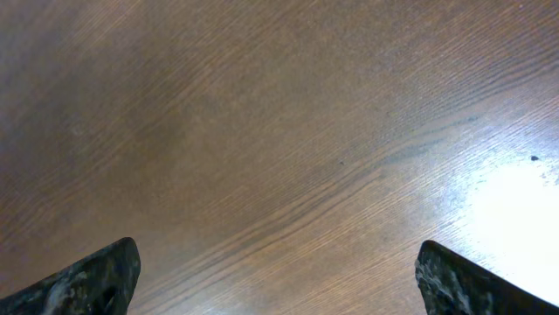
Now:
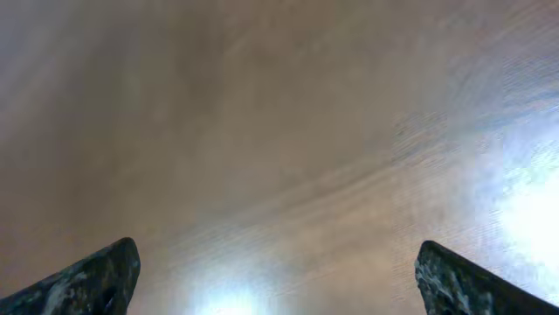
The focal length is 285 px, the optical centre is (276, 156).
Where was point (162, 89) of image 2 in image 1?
[110, 138]
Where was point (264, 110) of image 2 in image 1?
[213, 152]
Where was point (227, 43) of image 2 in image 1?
[173, 91]
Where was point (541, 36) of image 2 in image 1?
[440, 77]
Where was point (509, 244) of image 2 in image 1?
hidden
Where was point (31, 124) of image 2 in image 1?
out of view
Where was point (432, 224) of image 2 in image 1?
[379, 246]
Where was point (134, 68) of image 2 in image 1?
[80, 119]
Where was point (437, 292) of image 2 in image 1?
on the gripper
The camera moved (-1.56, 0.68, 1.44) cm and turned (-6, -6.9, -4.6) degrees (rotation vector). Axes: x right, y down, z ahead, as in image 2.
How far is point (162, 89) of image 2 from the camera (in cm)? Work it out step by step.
In image 1: (110, 138)
Lens distortion: small
With the camera's turn undone = (110, 138) rotated by (6, 6.9, 4.6) degrees = (154, 98)
Shift in y = 98 − 89 = 9 px, too small to triangulate
Depth by eye ≈ 30.9 cm
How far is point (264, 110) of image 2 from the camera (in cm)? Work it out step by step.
In image 1: (213, 152)
Lens distortion: small
With the camera's turn undone = (213, 152) rotated by (6, 6.9, 4.6) degrees = (250, 119)
Shift in x = 250 − 264 = -14 px
Pixels from centre = 250 − 276 = -26 px
Depth = (focal length × move right − pixels from centre × move ahead) / shift = (285 × (-1.56) − (-26) × 1.44) / (-14) = (-444.6 − (-37.44)) / (-14) = -407.16 / (-14) = 29.1 cm
